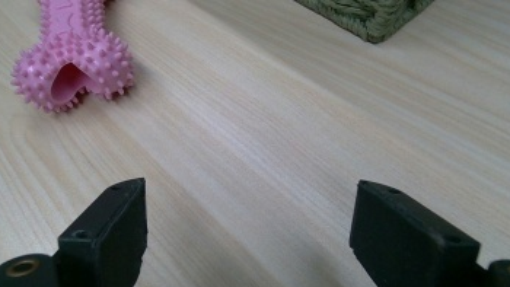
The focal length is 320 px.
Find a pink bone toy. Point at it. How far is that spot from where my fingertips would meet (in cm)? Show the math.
Where the fingertips would meet: pixel (242, 199), depth ≈ 11.2 cm
Pink bone toy: pixel (72, 61), depth ≈ 14.8 cm
Ahead = object depth - fingertip depth = 14.8 - 11.2 = 3.6 cm
Right of the fingertips ≈ -7.7 cm
Down from the fingertips ≈ -6.2 cm
Straight-line distance = √(ahead² + right² + down²) = √(3.6² + (-7.7)² + (-6.2)²) = 10.5 cm
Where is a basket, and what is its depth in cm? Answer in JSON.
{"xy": [367, 15], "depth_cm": 15.7}
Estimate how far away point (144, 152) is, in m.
0.15
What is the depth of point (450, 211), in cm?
12.4
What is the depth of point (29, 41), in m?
0.20
